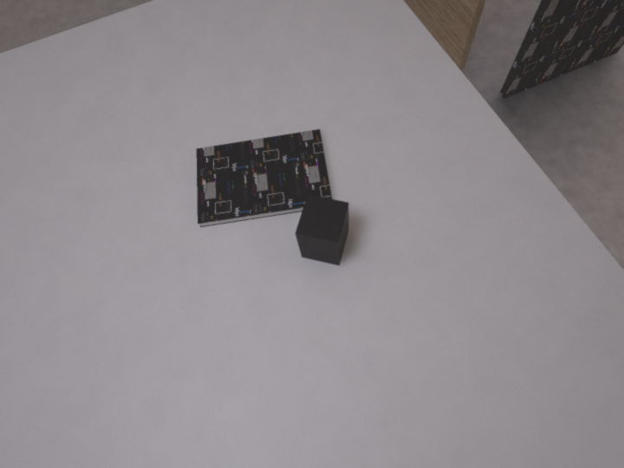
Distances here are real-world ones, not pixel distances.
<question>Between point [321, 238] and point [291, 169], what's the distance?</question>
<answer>~203 mm</answer>
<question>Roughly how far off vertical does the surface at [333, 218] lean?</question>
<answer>~90°</answer>
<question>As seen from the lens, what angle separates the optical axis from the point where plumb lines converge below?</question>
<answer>~25°</answer>
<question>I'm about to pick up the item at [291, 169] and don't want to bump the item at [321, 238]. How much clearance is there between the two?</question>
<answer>~24 mm</answer>
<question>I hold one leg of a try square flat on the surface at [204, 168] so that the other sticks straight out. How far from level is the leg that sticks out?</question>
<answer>~90°</answer>
